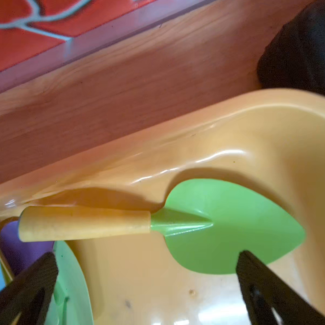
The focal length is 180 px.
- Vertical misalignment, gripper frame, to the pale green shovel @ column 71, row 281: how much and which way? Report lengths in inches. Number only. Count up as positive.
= -2.7
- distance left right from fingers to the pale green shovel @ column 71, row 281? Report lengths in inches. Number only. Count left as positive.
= 2.5
